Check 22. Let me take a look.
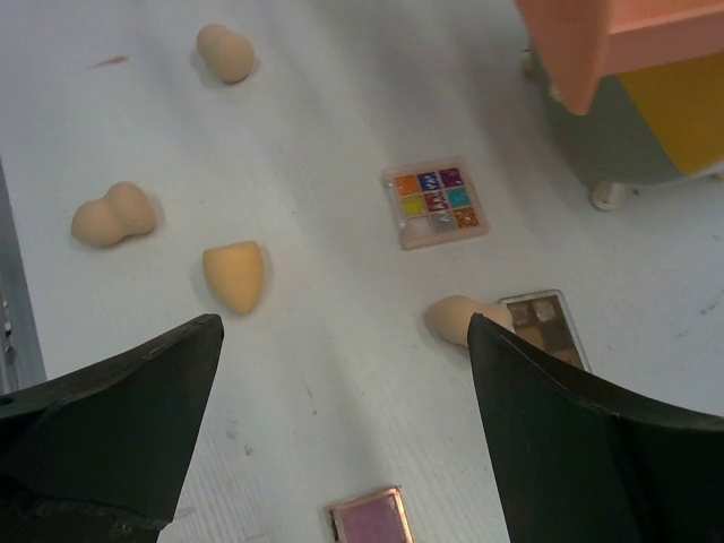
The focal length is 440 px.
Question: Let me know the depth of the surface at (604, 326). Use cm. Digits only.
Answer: 33.6

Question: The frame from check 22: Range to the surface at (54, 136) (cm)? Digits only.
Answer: 36.0

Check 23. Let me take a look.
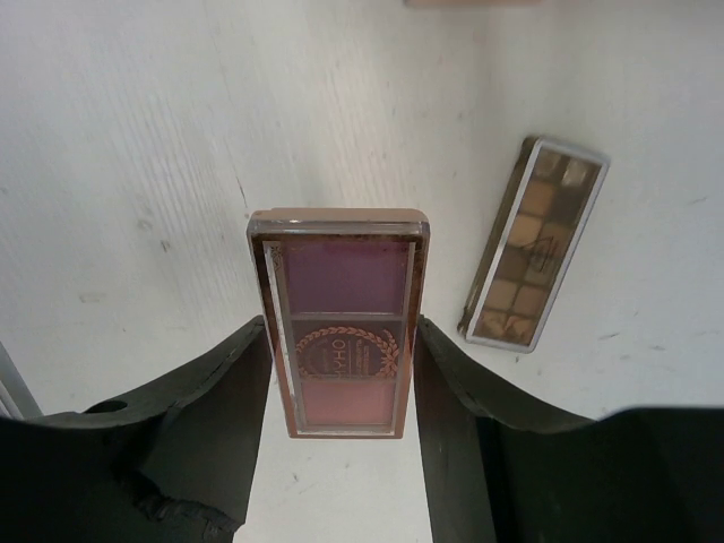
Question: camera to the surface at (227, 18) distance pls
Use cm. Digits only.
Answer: 21.4

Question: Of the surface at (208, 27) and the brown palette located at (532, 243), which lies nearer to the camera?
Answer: surface at (208, 27)

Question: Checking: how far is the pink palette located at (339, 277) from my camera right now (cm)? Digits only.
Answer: 12.8

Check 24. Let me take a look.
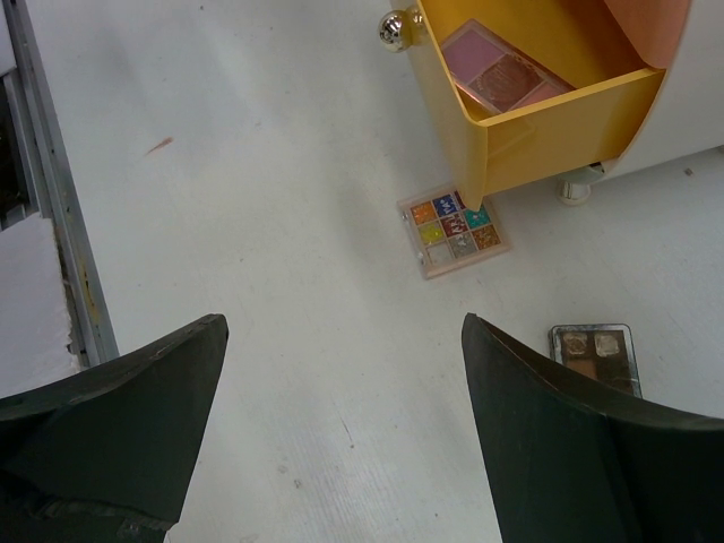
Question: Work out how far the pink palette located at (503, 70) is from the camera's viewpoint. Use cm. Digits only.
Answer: 27.3

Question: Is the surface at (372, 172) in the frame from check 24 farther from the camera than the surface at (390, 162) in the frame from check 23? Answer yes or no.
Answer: Yes.

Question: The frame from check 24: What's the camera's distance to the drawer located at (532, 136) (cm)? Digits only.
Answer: 20.4

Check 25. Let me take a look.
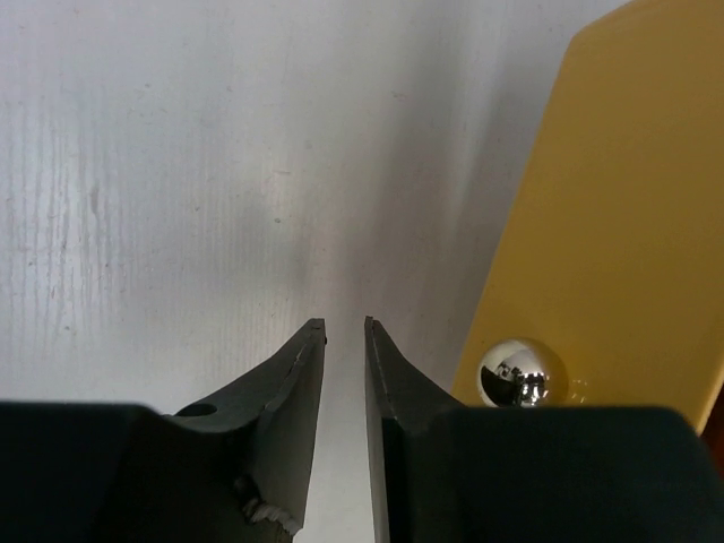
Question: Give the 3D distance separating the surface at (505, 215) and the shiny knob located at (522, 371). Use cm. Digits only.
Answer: 16.7

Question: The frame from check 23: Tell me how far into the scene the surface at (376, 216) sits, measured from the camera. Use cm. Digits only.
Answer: 12.0

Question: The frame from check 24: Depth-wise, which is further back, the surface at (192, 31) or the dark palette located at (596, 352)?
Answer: surface at (192, 31)

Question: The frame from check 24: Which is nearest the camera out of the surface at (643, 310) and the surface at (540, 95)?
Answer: surface at (540, 95)

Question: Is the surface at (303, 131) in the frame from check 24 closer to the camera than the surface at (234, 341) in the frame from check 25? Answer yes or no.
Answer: No.

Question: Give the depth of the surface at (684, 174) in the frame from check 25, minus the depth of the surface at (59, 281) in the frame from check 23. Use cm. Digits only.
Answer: -14.8

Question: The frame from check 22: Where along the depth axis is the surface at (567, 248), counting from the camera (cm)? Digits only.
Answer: 35.8

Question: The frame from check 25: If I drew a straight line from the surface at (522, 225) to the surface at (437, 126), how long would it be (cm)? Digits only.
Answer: 12.4

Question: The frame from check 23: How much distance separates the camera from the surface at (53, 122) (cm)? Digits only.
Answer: 21.8

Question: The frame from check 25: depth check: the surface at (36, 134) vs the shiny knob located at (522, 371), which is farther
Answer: surface at (36, 134)

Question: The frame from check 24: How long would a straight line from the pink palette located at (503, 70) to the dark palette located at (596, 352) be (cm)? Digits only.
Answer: 19.7

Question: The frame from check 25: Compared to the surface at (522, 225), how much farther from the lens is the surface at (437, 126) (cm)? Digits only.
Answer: 10.5

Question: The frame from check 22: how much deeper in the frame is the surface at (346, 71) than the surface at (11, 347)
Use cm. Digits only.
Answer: 11.1

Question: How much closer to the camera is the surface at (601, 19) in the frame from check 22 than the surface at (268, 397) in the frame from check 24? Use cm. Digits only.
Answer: 17.6

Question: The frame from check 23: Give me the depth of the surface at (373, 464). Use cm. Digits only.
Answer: 31.5

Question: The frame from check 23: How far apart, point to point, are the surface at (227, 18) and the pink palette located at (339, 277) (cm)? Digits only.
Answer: 16.4

